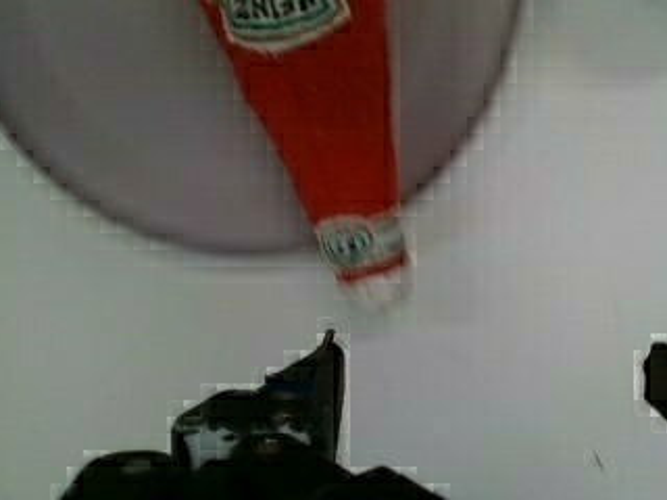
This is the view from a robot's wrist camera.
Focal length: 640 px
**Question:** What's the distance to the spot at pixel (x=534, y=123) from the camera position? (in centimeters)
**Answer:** The camera is 30.8 centimeters from the spot at pixel (x=534, y=123).

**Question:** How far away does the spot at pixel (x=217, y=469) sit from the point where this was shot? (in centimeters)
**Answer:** It's 10.4 centimeters away.

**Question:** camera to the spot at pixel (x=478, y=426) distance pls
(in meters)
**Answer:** Somewhere near 0.287 meters.

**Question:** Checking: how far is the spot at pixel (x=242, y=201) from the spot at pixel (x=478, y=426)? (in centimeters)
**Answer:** I get 14.7 centimeters.

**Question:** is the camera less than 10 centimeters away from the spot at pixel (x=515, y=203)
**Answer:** No

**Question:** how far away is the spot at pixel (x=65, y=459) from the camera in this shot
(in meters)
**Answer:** I'd say 0.293 meters.

